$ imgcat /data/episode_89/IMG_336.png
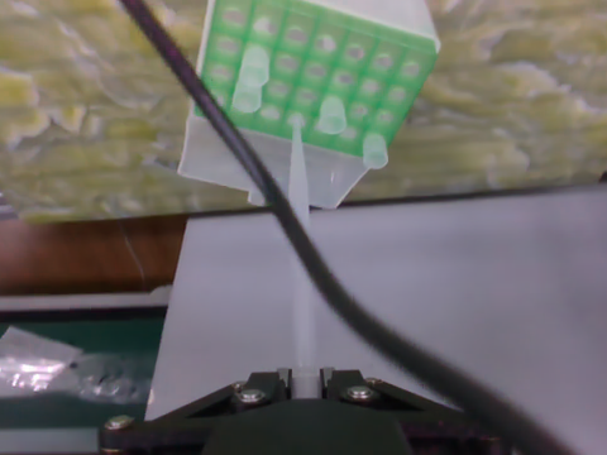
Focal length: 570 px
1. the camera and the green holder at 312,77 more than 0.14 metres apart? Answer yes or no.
yes
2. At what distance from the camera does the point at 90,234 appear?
1.820 metres
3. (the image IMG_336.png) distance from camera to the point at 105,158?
0.538 metres
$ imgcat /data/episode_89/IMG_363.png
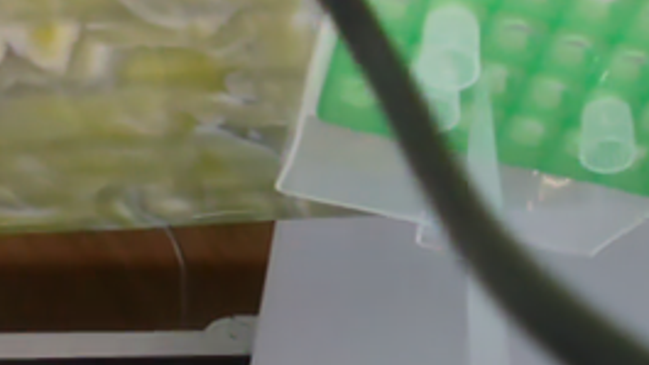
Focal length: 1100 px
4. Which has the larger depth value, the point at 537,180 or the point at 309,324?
the point at 309,324
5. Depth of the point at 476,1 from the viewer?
0.275 metres
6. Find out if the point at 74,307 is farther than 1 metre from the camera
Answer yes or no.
yes
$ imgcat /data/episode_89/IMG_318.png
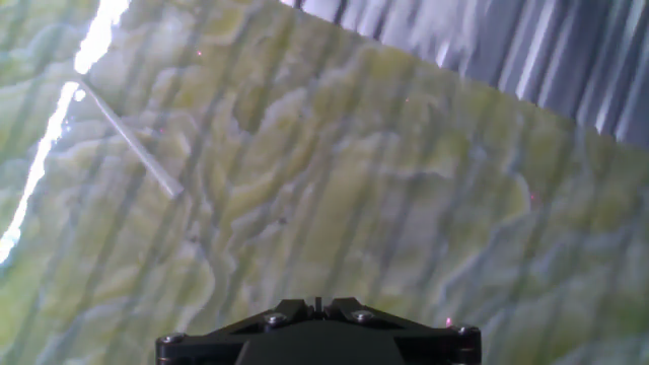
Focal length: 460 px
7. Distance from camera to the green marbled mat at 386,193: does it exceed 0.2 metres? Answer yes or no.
yes
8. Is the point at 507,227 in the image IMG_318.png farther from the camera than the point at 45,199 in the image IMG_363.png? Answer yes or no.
no
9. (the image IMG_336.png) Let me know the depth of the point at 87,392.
1.089 metres
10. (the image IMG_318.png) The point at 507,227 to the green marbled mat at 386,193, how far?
0.115 metres
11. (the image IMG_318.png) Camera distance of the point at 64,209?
0.415 metres
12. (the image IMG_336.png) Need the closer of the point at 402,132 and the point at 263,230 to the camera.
the point at 402,132
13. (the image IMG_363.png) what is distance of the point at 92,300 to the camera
2.020 metres
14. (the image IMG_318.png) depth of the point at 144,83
0.422 metres
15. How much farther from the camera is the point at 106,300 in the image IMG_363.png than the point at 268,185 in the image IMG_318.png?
1.597 metres
